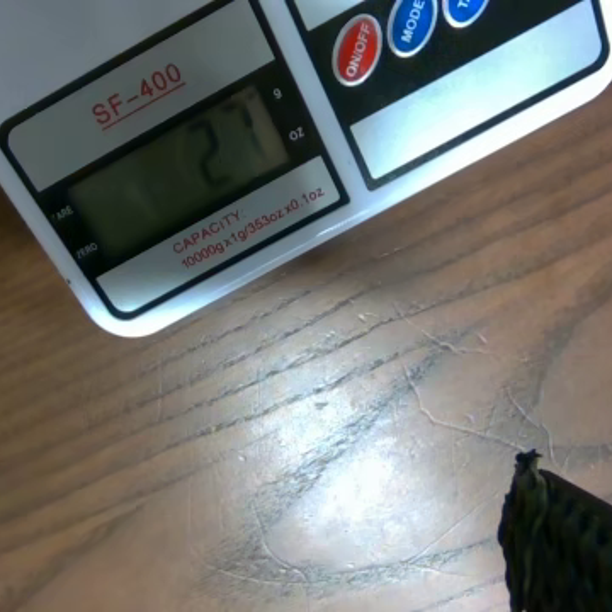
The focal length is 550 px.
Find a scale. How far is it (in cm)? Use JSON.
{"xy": [201, 130], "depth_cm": 13.2}
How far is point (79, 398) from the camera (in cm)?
16.7
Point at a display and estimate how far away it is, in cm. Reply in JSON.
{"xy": [140, 196], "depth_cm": 13.6}
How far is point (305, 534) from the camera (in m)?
0.181
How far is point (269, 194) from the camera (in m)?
0.139
